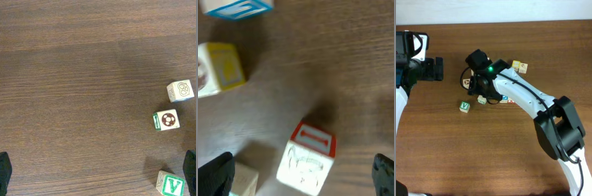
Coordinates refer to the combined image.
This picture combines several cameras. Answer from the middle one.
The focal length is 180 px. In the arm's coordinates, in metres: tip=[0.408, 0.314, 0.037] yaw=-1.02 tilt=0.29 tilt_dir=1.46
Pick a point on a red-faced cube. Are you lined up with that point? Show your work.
Red-faced cube: at (314, 138)
Going straight down, the gripper lands at: (305, 153)
Offset right in the image ≈ 0.003 m
Offset up in the image ≈ 0.003 m
Image right, in the arm's axes = (cos(yaw), sin(yaw)) = (cos(-1.02), sin(-1.02)) = (0.523, -0.852)
Image up, in the arm's axes = (-sin(yaw), cos(yaw)) = (0.852, 0.523)
Move = offset right × image right + offset up × image up = 0.003 × (0.523, -0.852) + 0.003 × (0.852, 0.523) = (0.004, -0.001) m
Target = tip + move = (0.408, 0.314) + (0.004, -0.001) = (0.412, 0.313) m
Length of the move = √(0.004² + (-0.001)²) = 0.004 m
Lined up (within 0.02 m)? 0.004 < 0.02, so yes
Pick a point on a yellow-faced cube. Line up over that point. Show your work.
Yellow-faced cube: at (203, 71)
Going straight down, the gripper lands at: (305, 153)
Offset right in the image ≈ -0.062 m
Offset up in the image ≈ 0.046 m
Image right, in the arm's axes = (cos(yaw), sin(yaw)) = (cos(-1.02), sin(-1.02)) = (0.523, -0.852)
Image up, in the arm's axes = (-sin(yaw), cos(yaw)) = (0.852, 0.523)
Move = offset right × image right + offset up × image up = -0.062 × (0.523, -0.852) + 0.046 × (0.852, 0.523) = (0.007, 0.077) m
Target = tip + move = (0.408, 0.314) + (0.007, 0.077) = (0.415, 0.391) m
Length of the move = √(0.007² + 0.077²) = 0.077 m
Already lined up (within 0.02 m)? 0.077 ≥ 0.02, so no
